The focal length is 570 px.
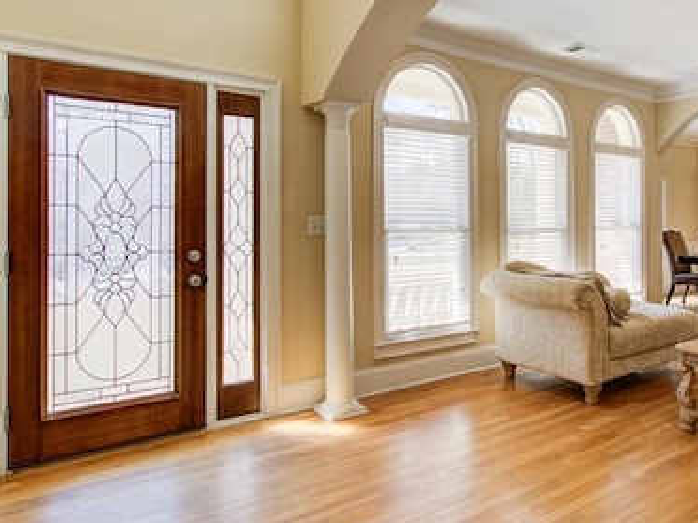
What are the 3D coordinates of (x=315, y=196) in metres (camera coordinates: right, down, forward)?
(-0.20, -0.43, 3.79)

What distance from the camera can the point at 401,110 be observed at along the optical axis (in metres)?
4.25

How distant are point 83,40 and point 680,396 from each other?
3755 mm

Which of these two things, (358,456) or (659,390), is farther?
(659,390)

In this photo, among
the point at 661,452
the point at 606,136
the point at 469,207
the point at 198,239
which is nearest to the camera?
the point at 661,452

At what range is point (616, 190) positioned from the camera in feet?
18.5

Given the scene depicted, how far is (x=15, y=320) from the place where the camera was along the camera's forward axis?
3.07 metres

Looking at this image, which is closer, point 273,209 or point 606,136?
point 273,209

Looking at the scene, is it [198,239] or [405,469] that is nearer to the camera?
[405,469]

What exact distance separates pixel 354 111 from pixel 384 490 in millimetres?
2371

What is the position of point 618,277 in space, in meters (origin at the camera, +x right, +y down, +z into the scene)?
(2.84, 0.17, 5.74)

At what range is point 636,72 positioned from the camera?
5.17 m

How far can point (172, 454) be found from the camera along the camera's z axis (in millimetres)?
3248

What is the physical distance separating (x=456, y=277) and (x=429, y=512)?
2378 mm

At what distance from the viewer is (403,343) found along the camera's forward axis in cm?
430

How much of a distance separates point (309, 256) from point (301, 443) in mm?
1141

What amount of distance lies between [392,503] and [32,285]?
6.64 ft

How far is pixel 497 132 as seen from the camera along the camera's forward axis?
4.68m

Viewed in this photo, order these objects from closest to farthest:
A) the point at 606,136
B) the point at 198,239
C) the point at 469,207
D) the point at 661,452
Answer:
1. the point at 661,452
2. the point at 198,239
3. the point at 469,207
4. the point at 606,136

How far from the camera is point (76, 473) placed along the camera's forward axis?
309 centimetres

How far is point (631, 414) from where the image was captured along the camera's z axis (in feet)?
11.2

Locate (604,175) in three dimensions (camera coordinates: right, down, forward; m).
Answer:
(2.62, -0.87, 5.53)

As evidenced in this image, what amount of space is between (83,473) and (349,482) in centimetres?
130
